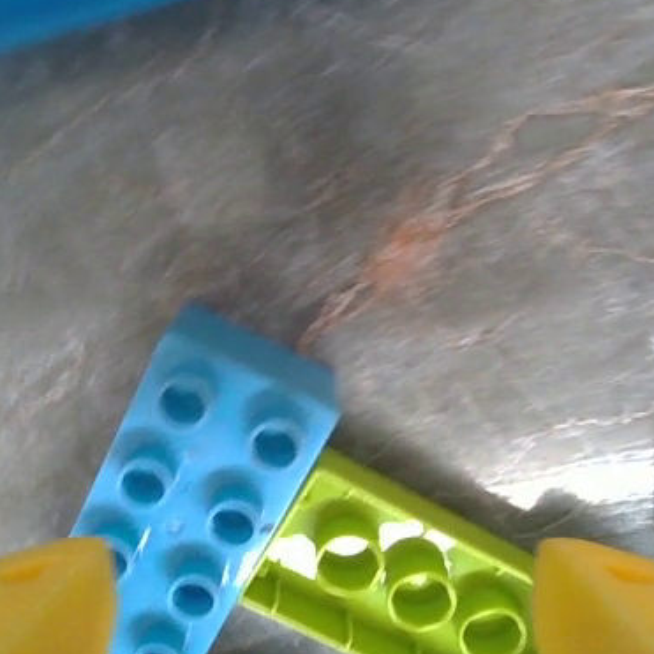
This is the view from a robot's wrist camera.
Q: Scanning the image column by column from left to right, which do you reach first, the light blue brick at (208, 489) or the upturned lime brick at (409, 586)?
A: The light blue brick
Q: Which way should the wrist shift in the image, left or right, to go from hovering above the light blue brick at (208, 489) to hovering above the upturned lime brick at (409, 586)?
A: Right
